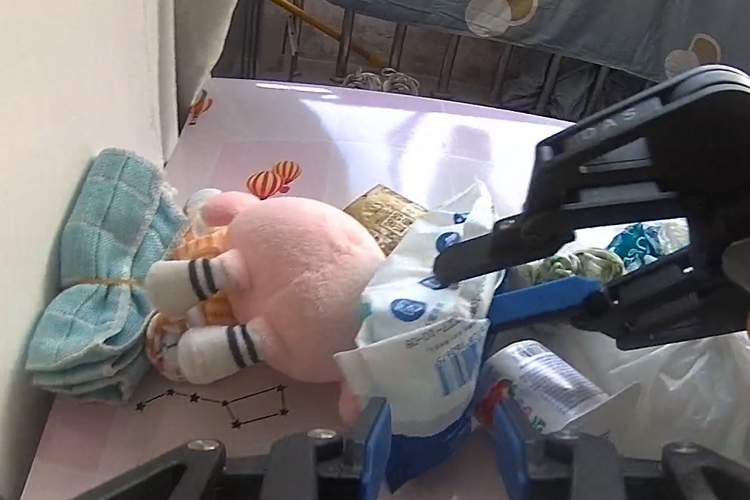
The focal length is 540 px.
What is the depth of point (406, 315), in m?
0.201
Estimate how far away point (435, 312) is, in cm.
20.3
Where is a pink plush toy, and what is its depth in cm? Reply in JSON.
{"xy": [294, 265], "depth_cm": 24.0}
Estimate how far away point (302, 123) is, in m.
0.458
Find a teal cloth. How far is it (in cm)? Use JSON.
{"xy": [85, 350], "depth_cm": 20.9}
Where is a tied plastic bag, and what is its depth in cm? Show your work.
Location: (423, 331)
Edge pixels: (362, 321), (483, 346)
Apparent span = sqrt((483 - 362)^2 + (346 - 321)^2) = 124 px
Real span: about 4.7 cm
Depth = focal length * real span / apparent span = 540 * 4.7 / 124 = 20.5 cm
